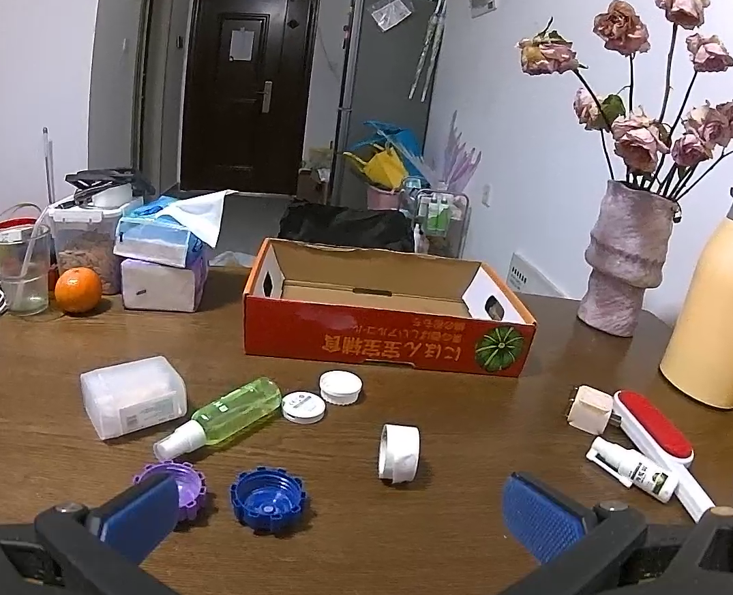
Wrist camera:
Prompt: What distance is the spot at column 168, row 157 from the camera at in centimeters?
Response: 428

Prompt: I want to know how far the spot at column 730, row 406 is from the camera. (Unit: centimeters)
Response: 58

Prompt: From where this photo was taken, how far away is the spot at column 262, row 484 in centimeters?
Response: 35

Prompt: Tell me if the spot at column 483, row 168 is beyond 300 centimeters from the camera. Return a boolean.
Response: False

Prompt: how far the spot at column 168, row 157 from the spot at column 483, row 168
(Unit: centimeters)
Response: 321

